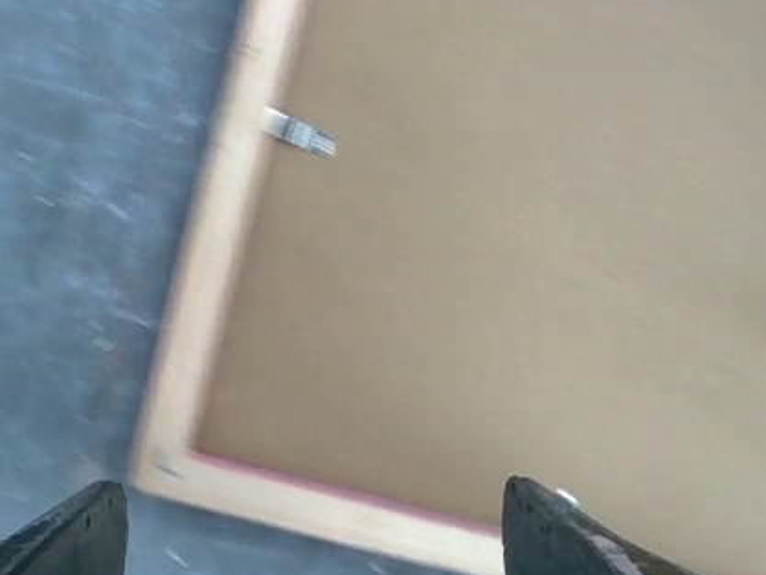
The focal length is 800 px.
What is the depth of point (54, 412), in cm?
27.3
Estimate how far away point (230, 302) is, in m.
0.27
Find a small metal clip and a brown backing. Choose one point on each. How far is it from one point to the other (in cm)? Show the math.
Small metal clip: at (289, 129), depth ≈ 26.0 cm
Brown backing: at (667, 270), depth ≈ 27.4 cm
Gap across the image ≈ 13.8 cm
Depth gap = 27.4 - 26.0 = 1.4 cm
Distance = sqrt(gap across the image^2 + depth gap^2) = sqrt(13.8^2 + 1.4^2) = 13.9 cm
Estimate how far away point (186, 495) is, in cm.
26.4
